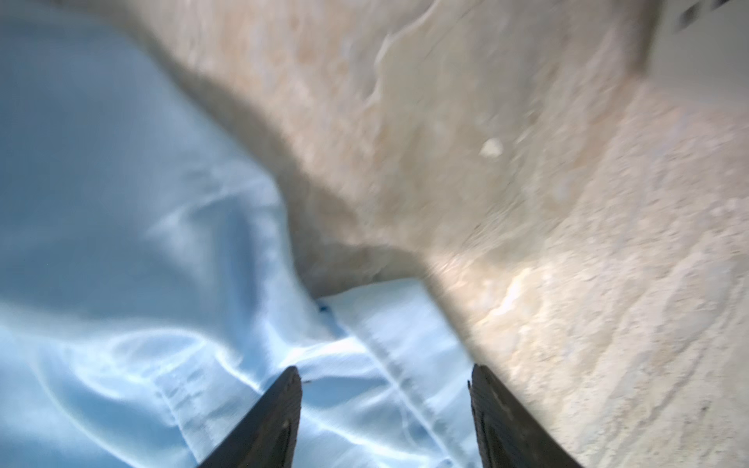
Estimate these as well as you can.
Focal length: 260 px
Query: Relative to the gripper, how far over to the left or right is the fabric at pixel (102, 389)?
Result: left by 12.4 centimeters
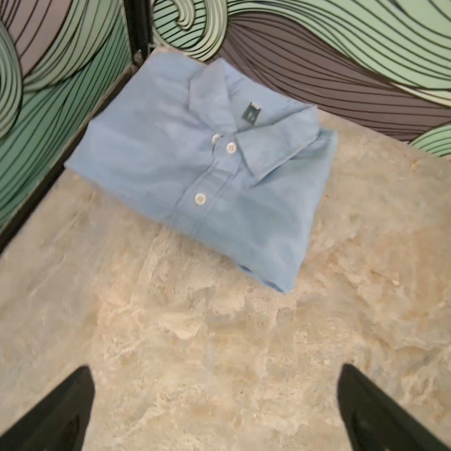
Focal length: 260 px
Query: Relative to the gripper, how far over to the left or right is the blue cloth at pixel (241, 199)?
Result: right by 3.2 centimeters
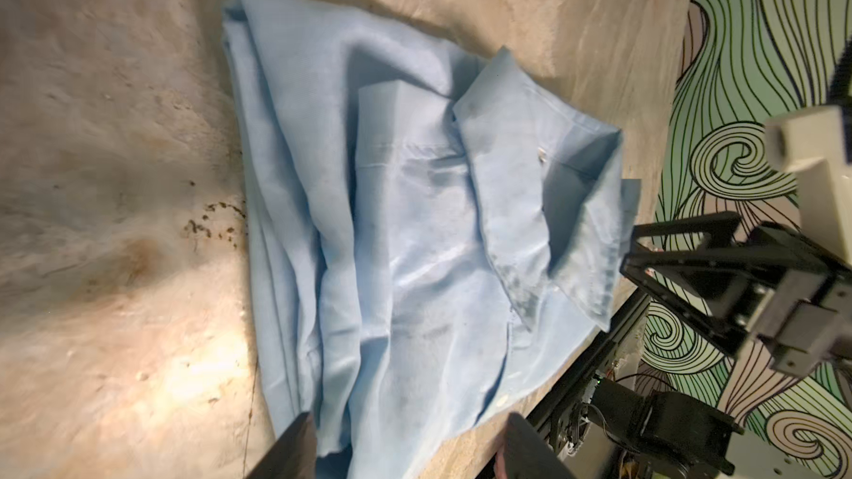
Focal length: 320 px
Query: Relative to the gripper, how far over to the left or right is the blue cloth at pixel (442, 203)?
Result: right by 1.7 centimeters
